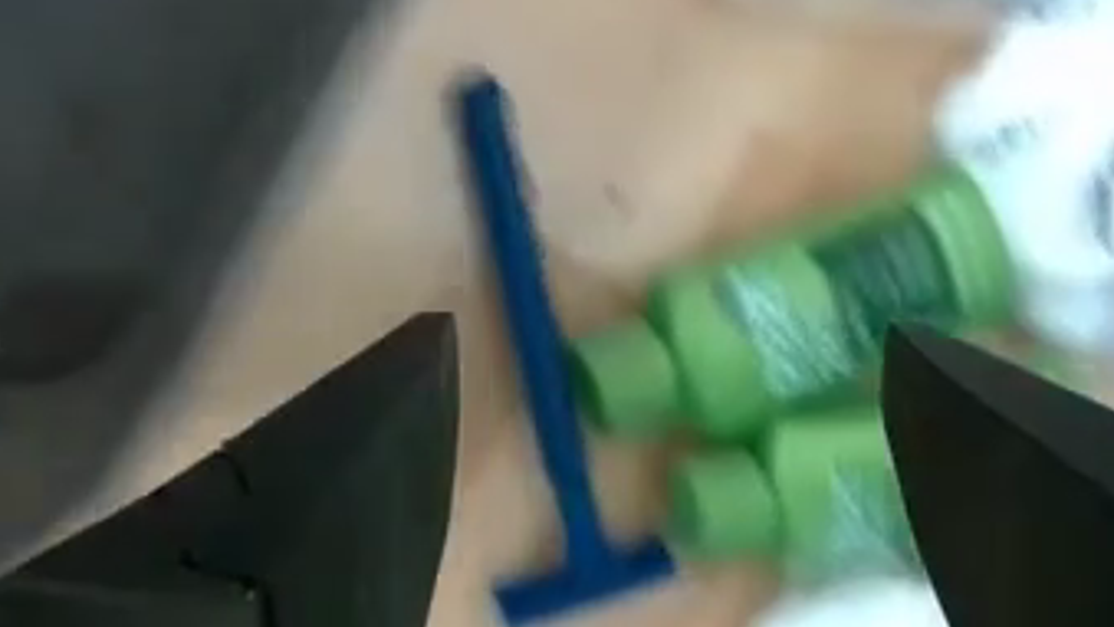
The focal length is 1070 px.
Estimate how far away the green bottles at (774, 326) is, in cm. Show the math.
True size ≈ 10.0 cm
Edge pixels: (583, 403), (1001, 236)
Size in the image = √((1001 − 583)² + (403 − 236)²) = 450 px
Distance from the camera = focal length × true size / size in the image = 1070 × 10.0 / 450 = 23.8 cm
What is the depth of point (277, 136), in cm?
21.4
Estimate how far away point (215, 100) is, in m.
0.21
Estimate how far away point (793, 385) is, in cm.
22.0
